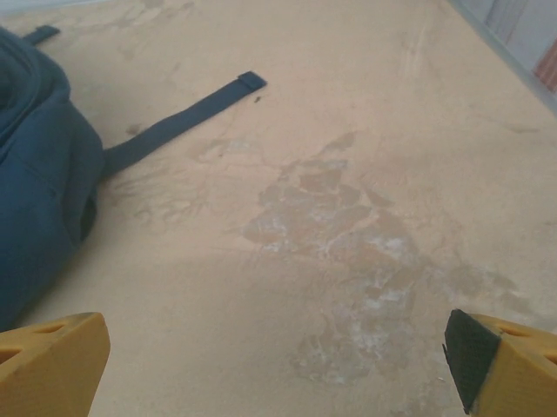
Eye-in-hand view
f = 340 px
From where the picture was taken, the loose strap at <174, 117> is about 11.4 inches away.
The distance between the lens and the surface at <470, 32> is 13.0 inches.
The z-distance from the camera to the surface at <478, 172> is 9.1 inches.
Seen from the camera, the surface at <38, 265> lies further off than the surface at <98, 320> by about 3.4 inches.
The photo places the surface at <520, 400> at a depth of 2.7 inches.
